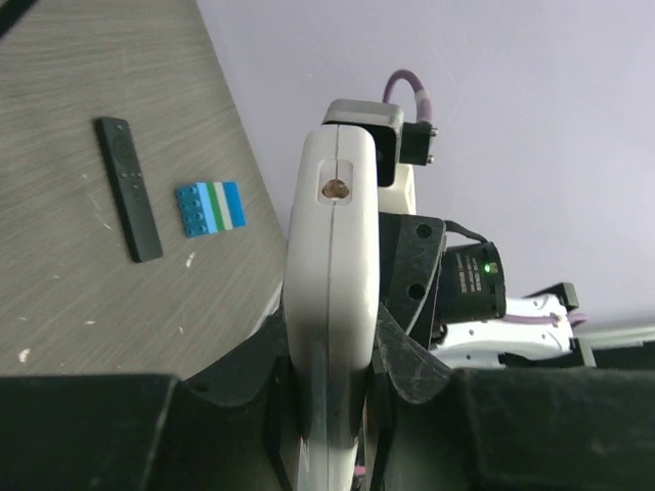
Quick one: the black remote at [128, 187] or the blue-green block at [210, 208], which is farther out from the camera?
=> The blue-green block
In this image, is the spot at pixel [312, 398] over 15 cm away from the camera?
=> No
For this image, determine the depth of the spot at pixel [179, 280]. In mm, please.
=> About 525 mm
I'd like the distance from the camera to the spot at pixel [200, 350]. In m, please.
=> About 0.536 m
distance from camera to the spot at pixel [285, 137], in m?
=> About 0.775 m
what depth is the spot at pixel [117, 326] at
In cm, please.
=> About 42.4 cm
